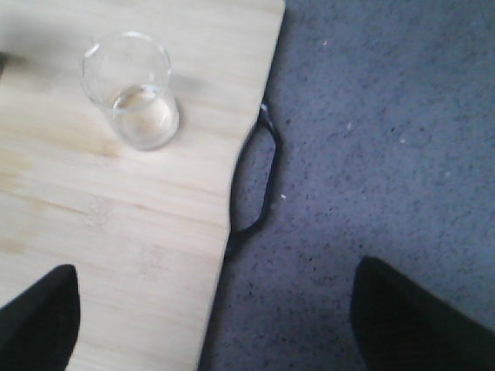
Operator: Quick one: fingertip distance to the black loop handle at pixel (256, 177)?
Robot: Approx. 18.1 cm
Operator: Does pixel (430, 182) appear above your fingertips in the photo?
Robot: Yes
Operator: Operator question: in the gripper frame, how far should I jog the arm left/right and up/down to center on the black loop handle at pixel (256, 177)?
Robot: 2.7 cm right, 3.3 cm down
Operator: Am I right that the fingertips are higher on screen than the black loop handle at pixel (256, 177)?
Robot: No
